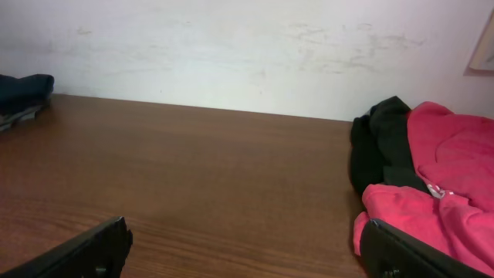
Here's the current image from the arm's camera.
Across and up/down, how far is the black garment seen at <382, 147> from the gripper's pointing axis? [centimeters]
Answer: right: 24.4 centimeters; down: 12.9 centimeters
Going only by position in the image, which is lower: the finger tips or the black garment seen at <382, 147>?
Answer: the finger tips
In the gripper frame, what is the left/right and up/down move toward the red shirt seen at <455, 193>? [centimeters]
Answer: right: 26.8 centimeters; down: 12.4 centimeters
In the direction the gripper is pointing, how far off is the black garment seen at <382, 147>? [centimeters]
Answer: 33.0 centimeters
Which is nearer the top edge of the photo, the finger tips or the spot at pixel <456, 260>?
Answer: the finger tips
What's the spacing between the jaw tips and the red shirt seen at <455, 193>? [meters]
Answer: 0.351 meters
